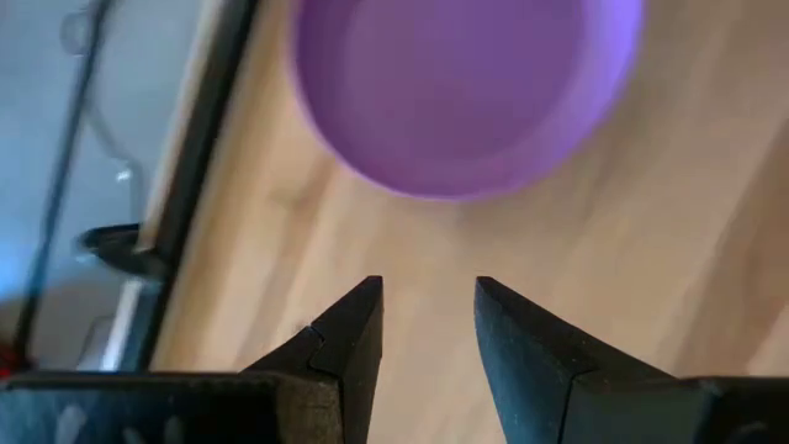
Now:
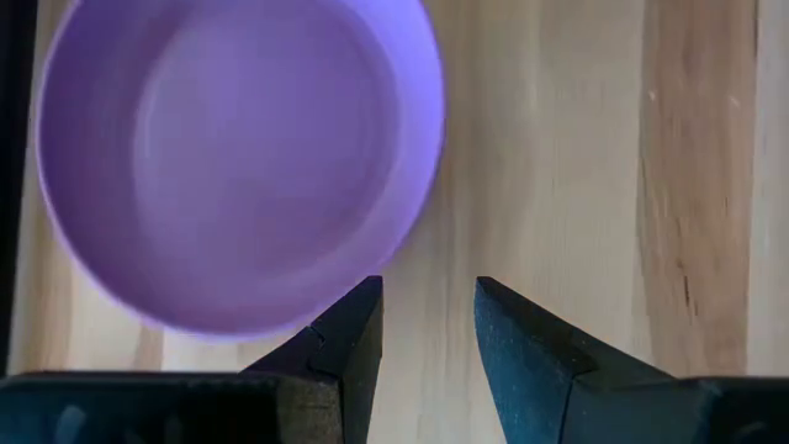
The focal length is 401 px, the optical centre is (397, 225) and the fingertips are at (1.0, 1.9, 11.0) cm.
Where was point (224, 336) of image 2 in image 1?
[385, 186]
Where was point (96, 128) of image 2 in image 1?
out of view
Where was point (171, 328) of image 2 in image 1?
[347, 163]
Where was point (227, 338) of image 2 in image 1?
[386, 188]
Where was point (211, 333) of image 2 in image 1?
[374, 180]
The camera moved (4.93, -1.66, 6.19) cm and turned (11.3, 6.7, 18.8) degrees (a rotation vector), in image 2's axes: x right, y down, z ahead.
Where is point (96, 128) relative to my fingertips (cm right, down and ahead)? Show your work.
In image 1: out of view, so can't triangulate
Estimated depth ~ 20.1 cm
Right of the camera ~ -15.3 cm
Down from the camera ~ -4.9 cm
From the fingertips = (right, down, depth) - fingertips = (-15.3, -4.9, 20.1) - (1.0, 1.9, 11.0) = (-16.3, -6.8, 9.1) cm
Would closing now pinch that exact spot? no
